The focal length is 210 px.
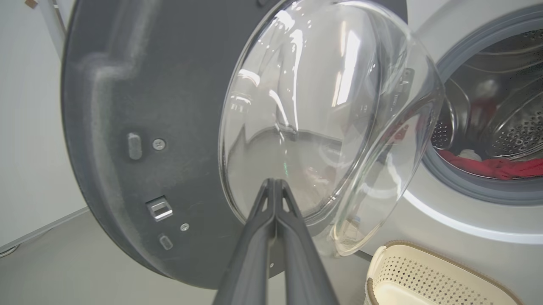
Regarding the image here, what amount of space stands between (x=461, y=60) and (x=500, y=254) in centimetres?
39.0

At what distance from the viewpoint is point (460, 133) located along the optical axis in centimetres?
38.6

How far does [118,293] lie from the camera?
419mm

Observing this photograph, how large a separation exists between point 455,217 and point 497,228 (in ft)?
0.233

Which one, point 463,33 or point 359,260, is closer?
point 463,33

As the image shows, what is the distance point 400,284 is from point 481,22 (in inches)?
22.36

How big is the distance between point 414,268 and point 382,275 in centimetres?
7.8

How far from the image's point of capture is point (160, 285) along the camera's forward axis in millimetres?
446

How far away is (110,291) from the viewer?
0.420 metres

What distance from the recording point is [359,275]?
20.92 inches

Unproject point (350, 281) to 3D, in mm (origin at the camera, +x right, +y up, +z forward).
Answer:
(199, -302, 518)

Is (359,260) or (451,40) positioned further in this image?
(359,260)

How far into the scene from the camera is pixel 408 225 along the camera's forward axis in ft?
1.604

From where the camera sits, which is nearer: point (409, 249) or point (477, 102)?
point (477, 102)

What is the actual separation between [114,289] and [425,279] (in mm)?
707

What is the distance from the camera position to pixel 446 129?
39.0 centimetres

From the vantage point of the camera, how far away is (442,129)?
0.393 m

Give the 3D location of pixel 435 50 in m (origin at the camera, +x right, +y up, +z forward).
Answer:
(0.280, 0.190, 0.341)

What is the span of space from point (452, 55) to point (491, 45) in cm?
5.2

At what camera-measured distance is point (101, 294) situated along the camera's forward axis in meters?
0.412

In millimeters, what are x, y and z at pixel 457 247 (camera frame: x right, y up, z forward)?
(408, -188, 438)
